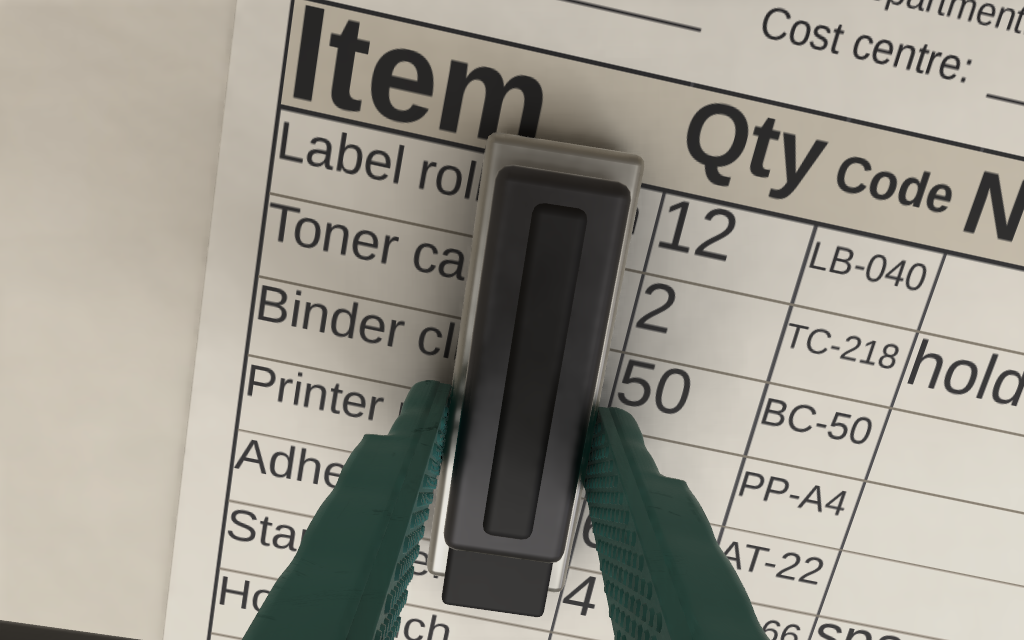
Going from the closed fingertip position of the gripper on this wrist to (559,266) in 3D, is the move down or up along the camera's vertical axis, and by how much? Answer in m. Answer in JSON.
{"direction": "up", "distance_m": 0.046}

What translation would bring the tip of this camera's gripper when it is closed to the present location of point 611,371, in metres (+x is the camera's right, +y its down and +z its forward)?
(0.028, -0.017, 0.006)

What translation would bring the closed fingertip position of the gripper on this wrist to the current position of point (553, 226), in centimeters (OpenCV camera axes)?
(0.8, -5.6, -3.7)

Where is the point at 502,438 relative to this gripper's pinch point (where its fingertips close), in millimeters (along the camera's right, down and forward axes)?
(-4, -2, -24)

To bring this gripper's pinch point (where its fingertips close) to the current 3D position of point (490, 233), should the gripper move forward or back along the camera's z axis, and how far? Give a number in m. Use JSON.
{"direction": "back", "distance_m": 0.033}

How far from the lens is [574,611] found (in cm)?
23.0

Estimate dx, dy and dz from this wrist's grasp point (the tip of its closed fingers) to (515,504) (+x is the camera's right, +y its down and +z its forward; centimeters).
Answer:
(-0.1, 1.6, -2.1)

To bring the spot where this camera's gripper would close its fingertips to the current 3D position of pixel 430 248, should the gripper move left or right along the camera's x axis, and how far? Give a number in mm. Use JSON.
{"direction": "left", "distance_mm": 26}

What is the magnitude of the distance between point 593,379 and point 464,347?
3.7 centimetres

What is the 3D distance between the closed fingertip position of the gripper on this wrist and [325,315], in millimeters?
67

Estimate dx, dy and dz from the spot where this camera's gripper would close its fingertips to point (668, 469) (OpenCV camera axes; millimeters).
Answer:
(47, 14, 13)

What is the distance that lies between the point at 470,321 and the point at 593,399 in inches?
1.54

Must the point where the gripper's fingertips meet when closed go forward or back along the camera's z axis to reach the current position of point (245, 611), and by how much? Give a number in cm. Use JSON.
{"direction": "forward", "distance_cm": 2.6}

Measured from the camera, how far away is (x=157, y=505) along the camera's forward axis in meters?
0.225

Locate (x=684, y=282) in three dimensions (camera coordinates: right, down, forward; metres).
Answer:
(0.051, -0.011, 0.206)

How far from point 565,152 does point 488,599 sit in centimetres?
12.6

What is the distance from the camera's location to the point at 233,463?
0.220 meters

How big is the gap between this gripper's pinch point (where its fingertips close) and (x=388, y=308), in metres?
0.053

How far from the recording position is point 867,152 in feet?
0.647

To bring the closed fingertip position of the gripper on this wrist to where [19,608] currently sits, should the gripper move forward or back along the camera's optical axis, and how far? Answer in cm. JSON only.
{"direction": "forward", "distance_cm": 2.8}
